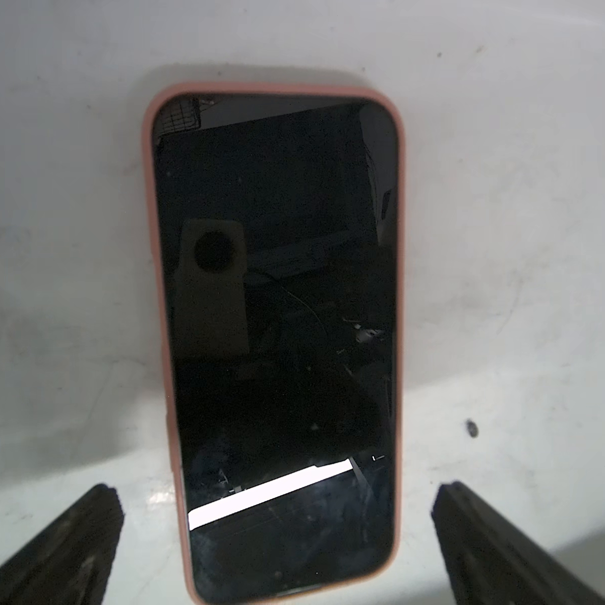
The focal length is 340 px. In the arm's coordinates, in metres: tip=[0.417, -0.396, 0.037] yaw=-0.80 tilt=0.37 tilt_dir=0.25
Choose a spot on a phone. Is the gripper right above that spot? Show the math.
Phone: pixel (274, 167)
Where the gripper would land: (269, 470)
Error right in the image ≈ 0.002 m
Error up in the image ≈ 0.085 m
Image right, in the arm's axes = (cos(yaw), sin(yaw)) = (cos(-0.80), sin(-0.80)) = (0.697, -0.717)
Image up, in the arm's axes = (-sin(yaw), cos(yaw)) = (0.717, 0.697)
Move = error right · image right + error up · image up = 0.002 · (0.697, -0.717) + 0.085 · (0.717, 0.697) = (0.062, 0.058) m
Goal = tip + move = (0.417, -0.396) + (0.062, 0.058) = (0.479, -0.338) m
Length of the move = √(0.062² + 0.058²) = 0.085 m
Lined up (within 0.02 m)? 0.085 ≥ 0.02, so no
